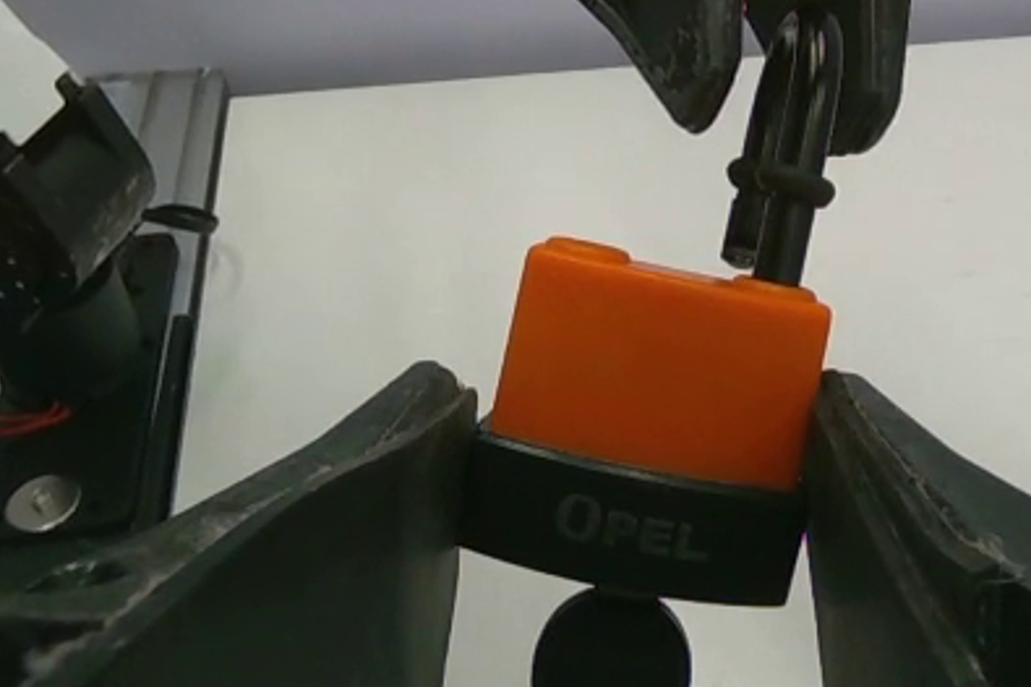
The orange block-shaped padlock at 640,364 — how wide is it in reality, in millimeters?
~26 mm
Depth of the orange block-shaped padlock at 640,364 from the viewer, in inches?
~5.3 in
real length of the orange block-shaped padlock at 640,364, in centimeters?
~4.0 cm
